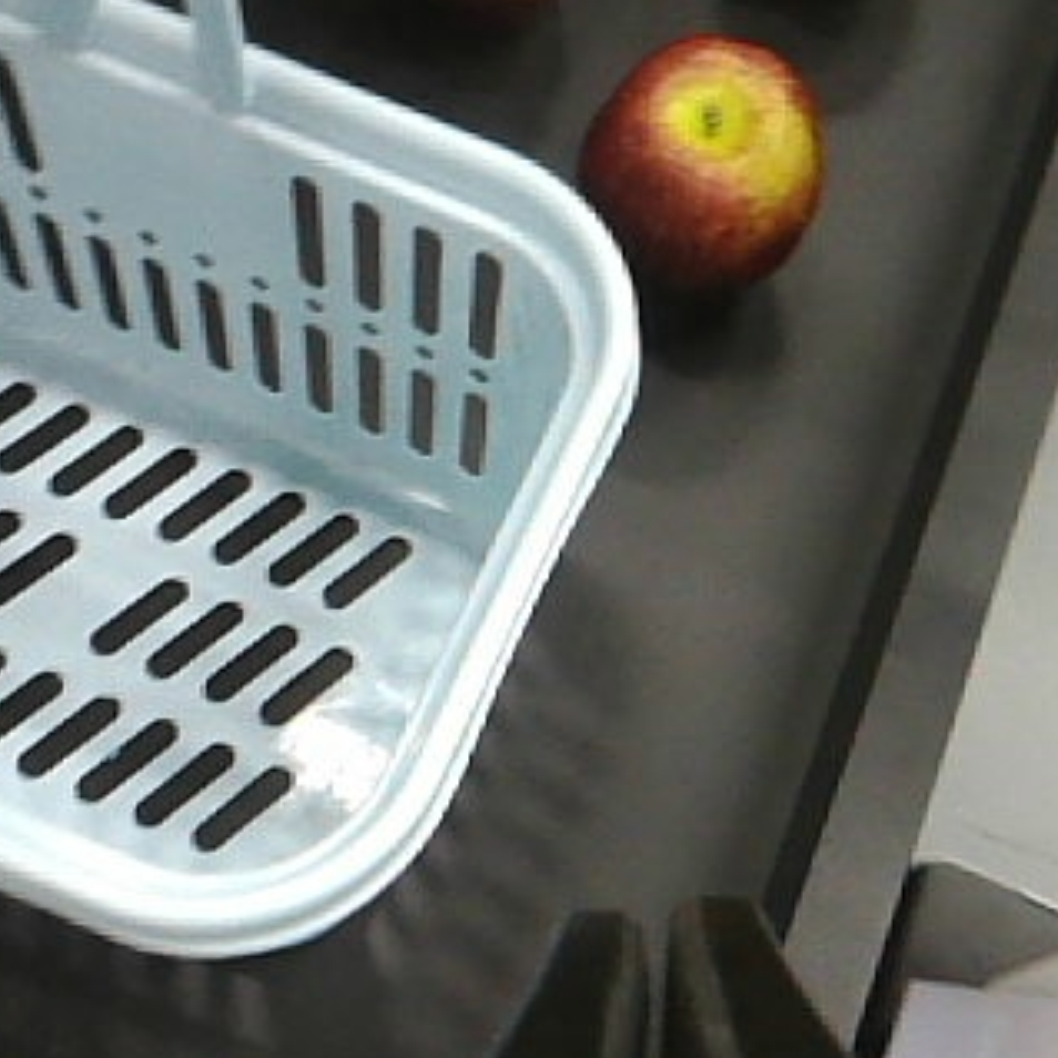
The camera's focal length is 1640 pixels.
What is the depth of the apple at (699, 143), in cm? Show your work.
True size ≈ 7.4 cm
Edges: (646, 57), (774, 263)
Size in the image = √((774 − 646)² + (263 − 57)²) = 243 px
Depth = focal length × true size ÷ size in the image = 1640 × 7.4 ÷ 243 = 49.9 cm
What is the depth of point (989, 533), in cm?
47.1
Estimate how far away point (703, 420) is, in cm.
54.8
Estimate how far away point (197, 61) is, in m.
0.38
